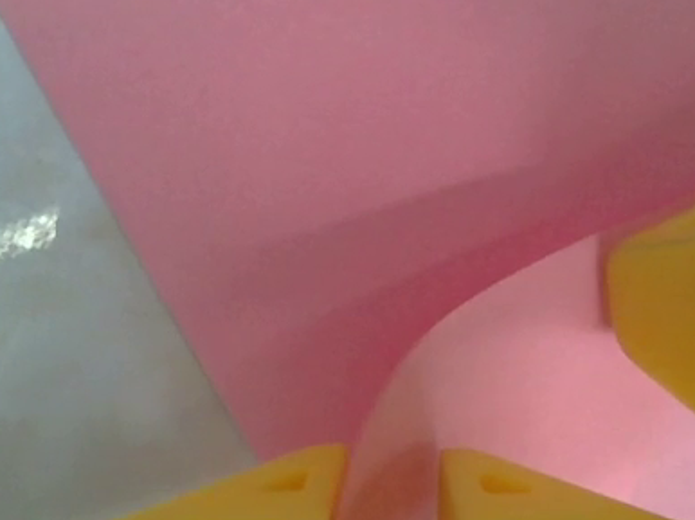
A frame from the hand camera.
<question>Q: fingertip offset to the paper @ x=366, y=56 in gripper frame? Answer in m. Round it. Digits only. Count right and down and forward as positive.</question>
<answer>(0.00, -0.05, 0.04)</answer>
